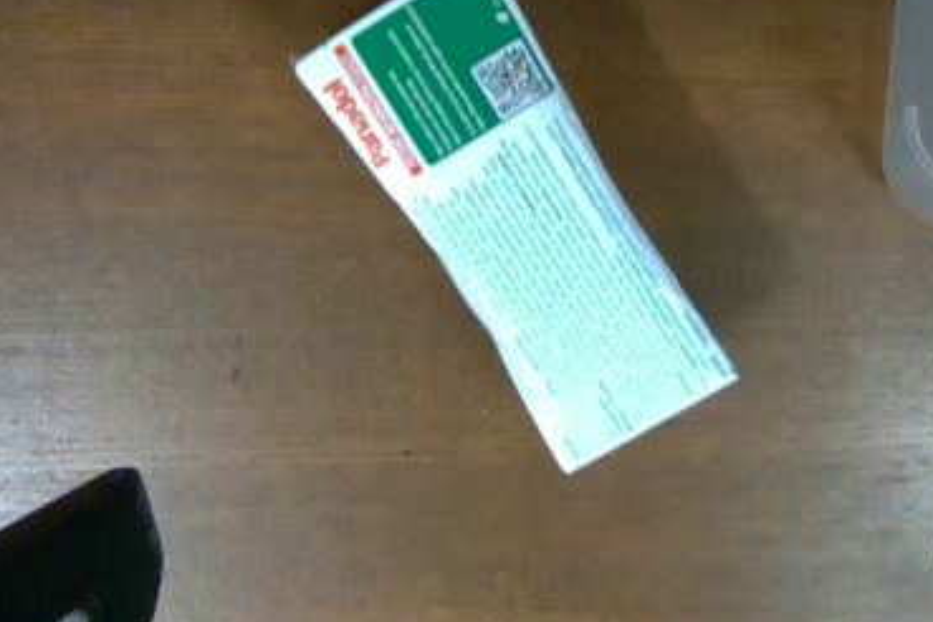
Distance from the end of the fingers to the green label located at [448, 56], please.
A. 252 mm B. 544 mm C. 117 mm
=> C
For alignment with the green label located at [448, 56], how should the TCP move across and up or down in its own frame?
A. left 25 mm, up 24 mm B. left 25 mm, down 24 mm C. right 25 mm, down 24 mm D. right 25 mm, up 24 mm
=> A
